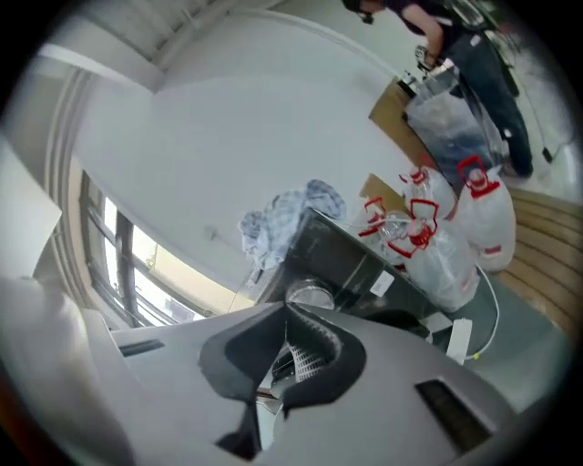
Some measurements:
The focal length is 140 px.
> Looking at this photo, what's the depth of point [227, 192] in mm? Leave out the unit.
822
> whats closer to the camera point [356, 281] or point [219, 201]
point [356, 281]
> In terms of distance from the camera, does point [382, 221] exceed point [204, 262]? True or false?
false
> In terms of distance to the camera, which is greater: point [373, 225] or point [326, 131]?
point [326, 131]
